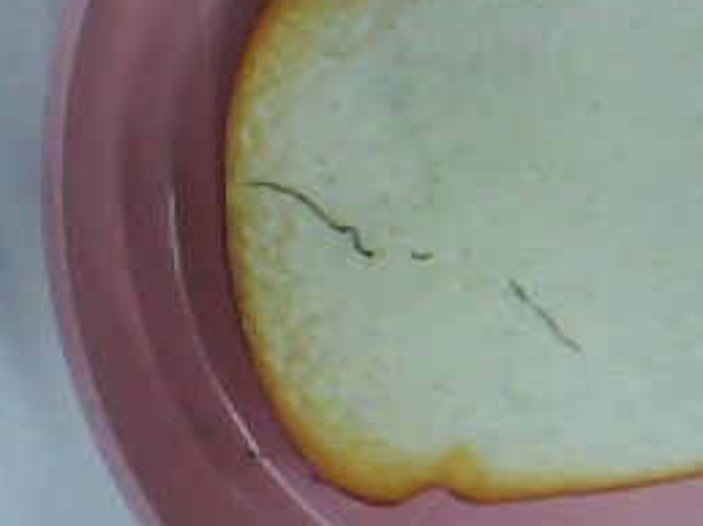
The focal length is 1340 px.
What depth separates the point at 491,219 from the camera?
22.3cm

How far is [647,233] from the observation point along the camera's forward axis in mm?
231

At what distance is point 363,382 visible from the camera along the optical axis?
0.228m

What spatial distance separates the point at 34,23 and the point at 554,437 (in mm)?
117

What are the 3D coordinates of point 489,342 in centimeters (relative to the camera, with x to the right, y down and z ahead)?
(2.3, 1.3, 22.8)

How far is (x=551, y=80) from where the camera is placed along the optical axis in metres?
0.224

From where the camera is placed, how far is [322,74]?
0.220m

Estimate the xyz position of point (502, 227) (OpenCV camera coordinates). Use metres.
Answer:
(0.025, -0.006, 0.224)

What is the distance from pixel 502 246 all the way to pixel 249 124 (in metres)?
0.047

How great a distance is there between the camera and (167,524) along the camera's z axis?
22.6cm

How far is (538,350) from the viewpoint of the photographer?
0.230m

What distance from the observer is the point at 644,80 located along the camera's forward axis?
0.228m

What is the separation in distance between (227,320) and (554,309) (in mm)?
57

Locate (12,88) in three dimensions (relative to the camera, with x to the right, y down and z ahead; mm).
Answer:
(-61, -31, 240)

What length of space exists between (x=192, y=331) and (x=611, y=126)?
0.081 meters

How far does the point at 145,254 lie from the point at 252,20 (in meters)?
0.044

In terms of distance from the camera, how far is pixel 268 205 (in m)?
0.223

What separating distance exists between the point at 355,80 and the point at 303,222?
2.5cm
